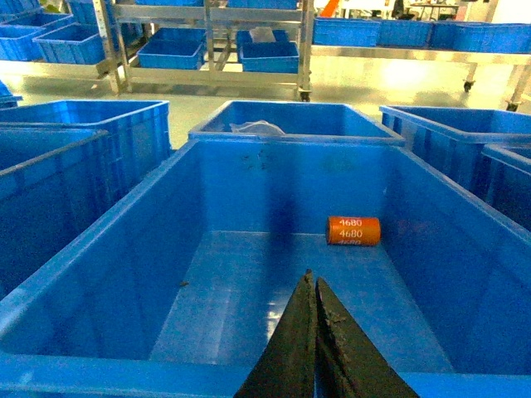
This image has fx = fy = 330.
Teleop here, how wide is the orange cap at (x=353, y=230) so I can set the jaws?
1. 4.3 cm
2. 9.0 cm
1

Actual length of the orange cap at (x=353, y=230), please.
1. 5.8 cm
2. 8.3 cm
2

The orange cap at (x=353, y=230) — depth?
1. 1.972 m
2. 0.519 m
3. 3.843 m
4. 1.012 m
2

